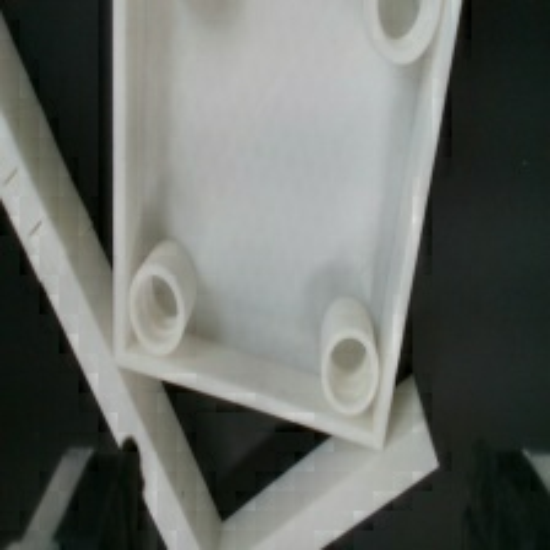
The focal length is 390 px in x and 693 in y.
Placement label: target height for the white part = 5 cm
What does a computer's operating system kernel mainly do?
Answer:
It manages the hardware and shares resources such as memory and processor time among programs.
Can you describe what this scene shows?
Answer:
A shallow white tray-like part with raised edges and hollow round posts near its corners lies over a dark surface. Beneath and beside it are white bar-like pieces that meet at an angle. Dark, blurry gripper parts show at the bottom left and right edges.
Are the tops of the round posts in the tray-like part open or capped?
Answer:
Open and hollow
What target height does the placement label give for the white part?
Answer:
The label gives a target height of 5 cm.
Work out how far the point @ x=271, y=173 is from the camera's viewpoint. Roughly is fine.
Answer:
23 cm
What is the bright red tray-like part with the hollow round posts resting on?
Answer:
The tray-like part is actually white, and it is resting partly on another white piece over a dark surface.
